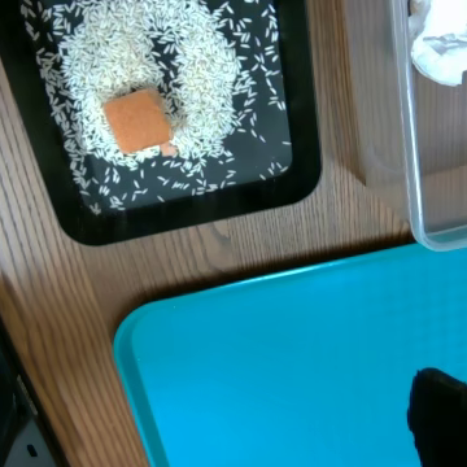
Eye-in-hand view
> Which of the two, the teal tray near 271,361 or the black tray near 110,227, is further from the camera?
The teal tray sits farther back.
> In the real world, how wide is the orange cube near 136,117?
The orange cube near 136,117: about 36 millimetres.
